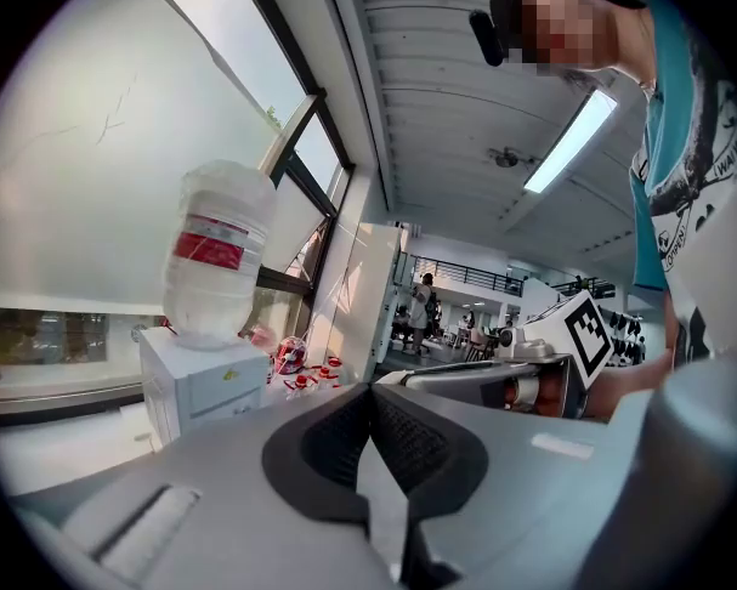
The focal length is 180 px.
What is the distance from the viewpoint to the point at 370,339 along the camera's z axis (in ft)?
5.298

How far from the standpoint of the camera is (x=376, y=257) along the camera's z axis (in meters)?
1.674

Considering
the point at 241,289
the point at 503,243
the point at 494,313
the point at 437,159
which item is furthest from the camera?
the point at 494,313

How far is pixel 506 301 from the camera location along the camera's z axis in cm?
504.0

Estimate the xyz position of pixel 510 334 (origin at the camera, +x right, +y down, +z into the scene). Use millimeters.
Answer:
(145, 40, 158)

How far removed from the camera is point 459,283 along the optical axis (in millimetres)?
5623

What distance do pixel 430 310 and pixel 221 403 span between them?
3442mm

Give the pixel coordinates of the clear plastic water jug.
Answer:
(219,251)

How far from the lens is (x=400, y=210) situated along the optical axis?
296.0 centimetres

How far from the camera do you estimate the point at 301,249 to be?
1.631 metres

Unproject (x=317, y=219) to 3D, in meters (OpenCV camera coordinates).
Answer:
(-0.494, -0.738, 1.679)

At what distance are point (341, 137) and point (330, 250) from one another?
1145 mm

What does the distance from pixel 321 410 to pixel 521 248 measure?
12.530ft

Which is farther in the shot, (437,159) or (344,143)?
(437,159)

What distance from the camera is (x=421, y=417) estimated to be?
0.204 ft

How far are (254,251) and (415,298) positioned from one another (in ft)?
10.682

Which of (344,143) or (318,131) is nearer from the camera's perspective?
(318,131)

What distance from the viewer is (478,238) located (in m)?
2.786
